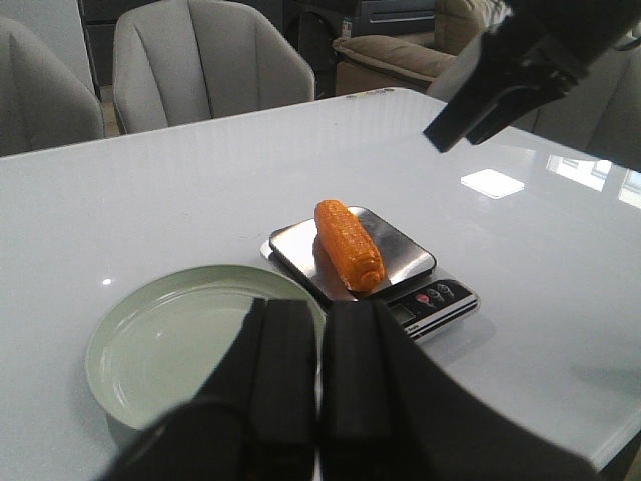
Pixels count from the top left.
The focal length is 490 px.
Suppose the image is mirrored across its horizontal midline. Is the scale seen at (424, 300) then right or left of centre? -> right
Pushed sideways the long way to the frame's border, which border does the plate seen at (156, 346) hit, left or right? -> right
